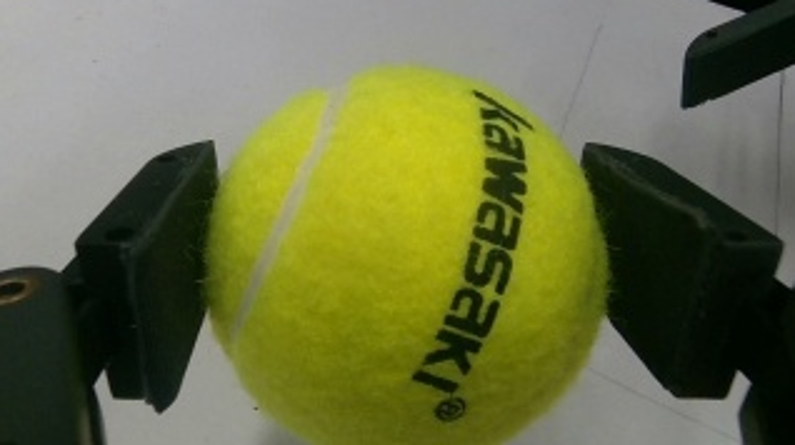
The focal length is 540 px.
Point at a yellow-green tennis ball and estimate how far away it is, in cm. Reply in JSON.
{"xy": [408, 271], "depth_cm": 7.5}
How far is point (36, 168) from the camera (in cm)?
19.3
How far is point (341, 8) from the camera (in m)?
0.266
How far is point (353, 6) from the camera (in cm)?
26.8
